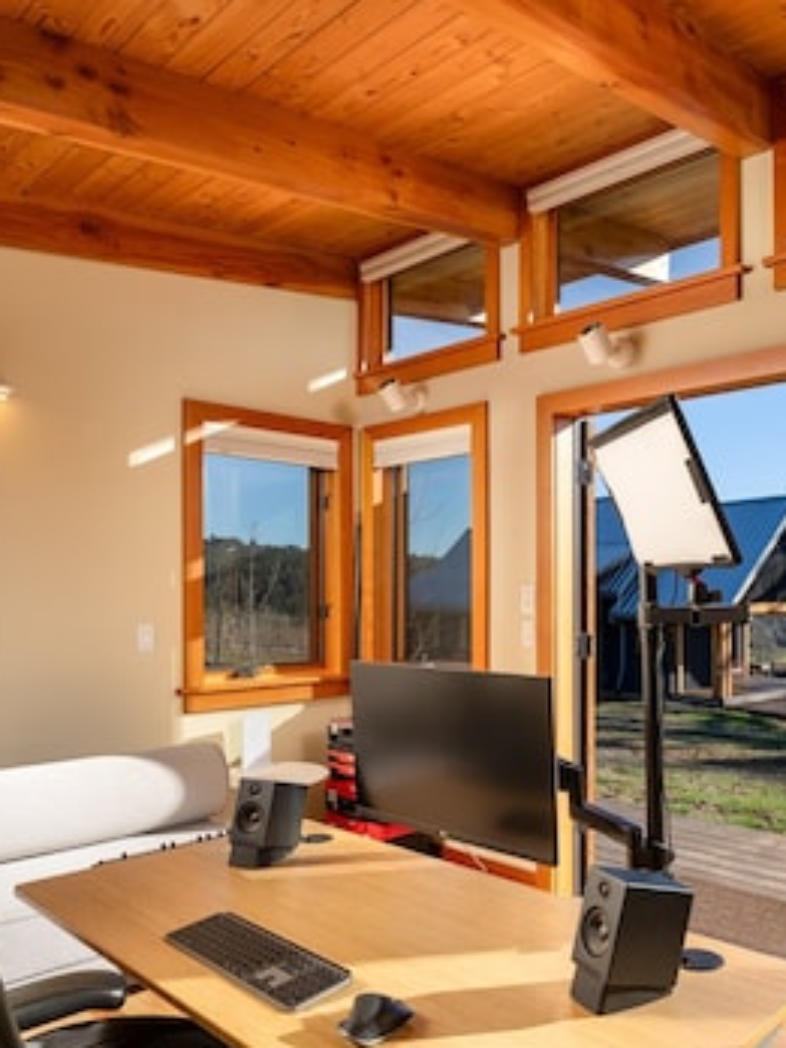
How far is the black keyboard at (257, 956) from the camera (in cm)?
155.4
